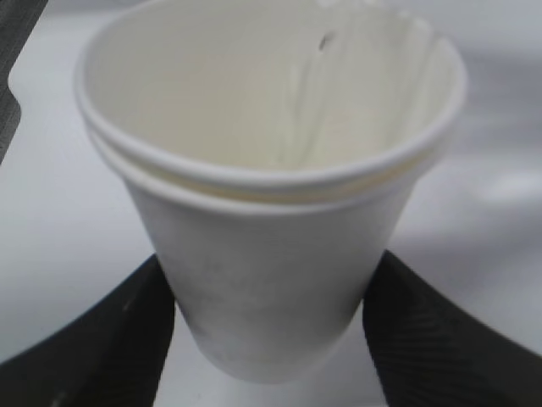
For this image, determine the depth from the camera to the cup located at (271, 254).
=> roughly 8 centimetres
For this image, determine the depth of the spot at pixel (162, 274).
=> roughly 11 centimetres
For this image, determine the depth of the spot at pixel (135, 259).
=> roughly 21 centimetres
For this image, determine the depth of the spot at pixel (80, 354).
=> roughly 7 centimetres
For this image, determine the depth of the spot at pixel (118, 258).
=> roughly 21 centimetres
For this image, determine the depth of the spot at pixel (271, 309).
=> roughly 10 centimetres
